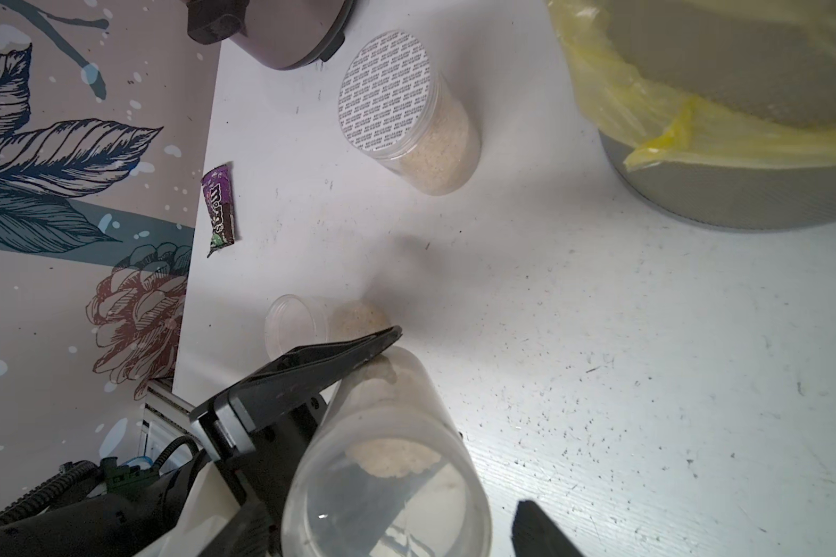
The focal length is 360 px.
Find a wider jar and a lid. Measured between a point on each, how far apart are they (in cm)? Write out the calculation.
Wider jar: at (405, 121), depth ≈ 26.1 cm
Lid: at (387, 81), depth ≈ 26.9 cm
Difference across the image ≈ 3.5 cm
Depth difference = 26.9 - 26.1 = 0.8 cm
Total distance = √(difference across the image² + depth difference²) = √(3.5² + 0.8²) = 3.6 cm
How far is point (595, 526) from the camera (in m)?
0.297
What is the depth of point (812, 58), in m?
0.085
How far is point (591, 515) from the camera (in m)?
0.299
